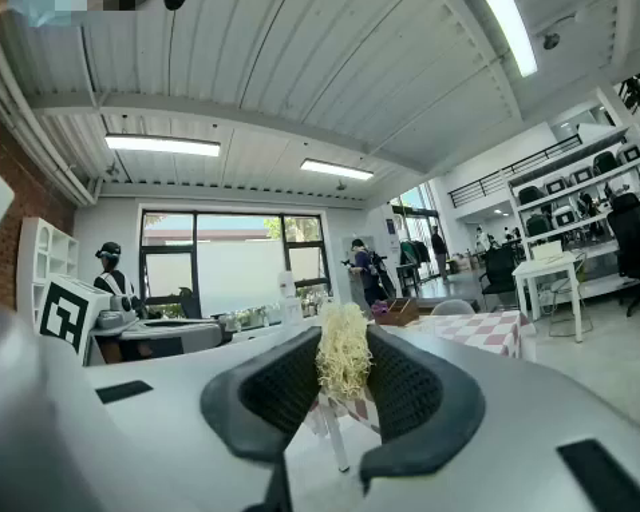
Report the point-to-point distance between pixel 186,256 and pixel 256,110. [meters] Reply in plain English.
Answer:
~2.76 m
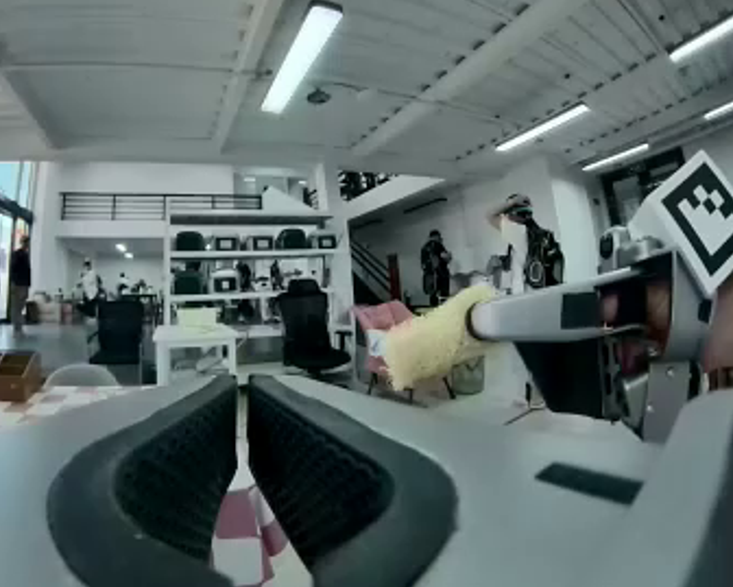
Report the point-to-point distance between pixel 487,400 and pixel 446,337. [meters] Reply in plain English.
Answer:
~3.08 m
